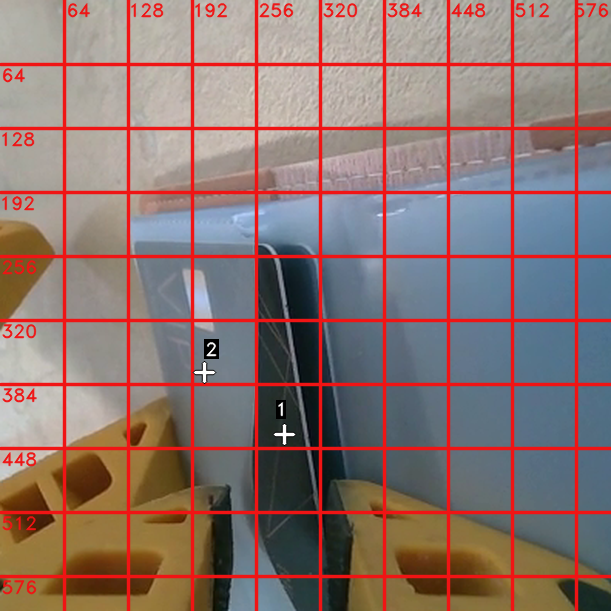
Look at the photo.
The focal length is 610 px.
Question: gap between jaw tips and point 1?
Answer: Point 1 lies roughly 12 millimeters from the fingertips.

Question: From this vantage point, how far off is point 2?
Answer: From where the picture was taken, point 2 is about 118 millimeters away.

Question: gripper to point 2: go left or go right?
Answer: Measured against the claw, point 2 lies left.

